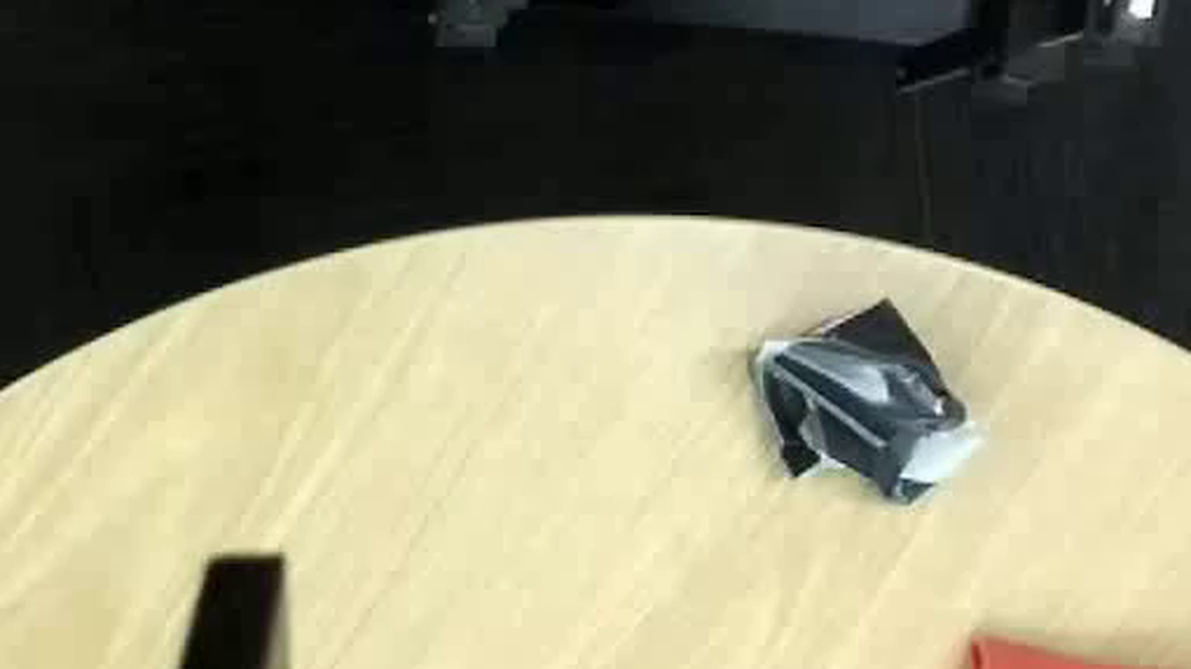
The z-distance from the camera to the crumpled black wrapper at (866, 403) is 24.0 inches.
To grasp the crumpled black wrapper at (866, 403), the gripper must open about 2.5 inches.
